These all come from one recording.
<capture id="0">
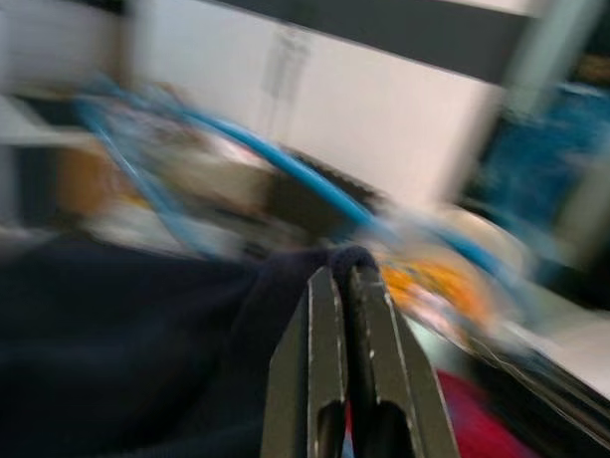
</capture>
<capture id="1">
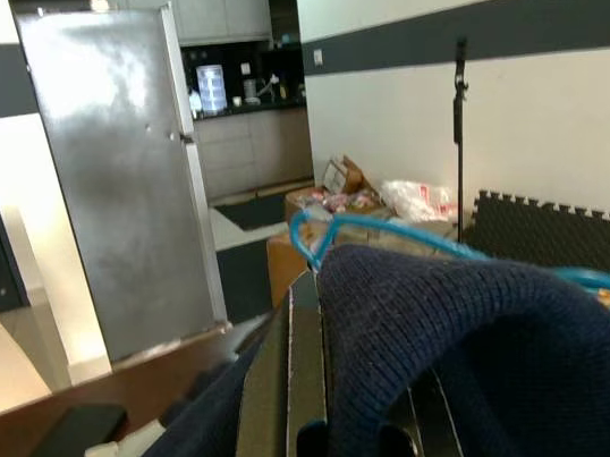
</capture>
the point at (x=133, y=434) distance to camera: 500 millimeters
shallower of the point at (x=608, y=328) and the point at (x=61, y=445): The point at (x=608, y=328)
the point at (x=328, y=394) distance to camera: 69 millimeters
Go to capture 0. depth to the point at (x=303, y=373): 71 millimeters
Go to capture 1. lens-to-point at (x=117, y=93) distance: 1406 millimeters
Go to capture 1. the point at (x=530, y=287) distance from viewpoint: 66 millimeters
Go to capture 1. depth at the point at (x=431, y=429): 63 millimeters
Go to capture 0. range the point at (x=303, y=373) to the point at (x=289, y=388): 4 millimeters
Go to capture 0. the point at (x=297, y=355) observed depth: 74 millimeters
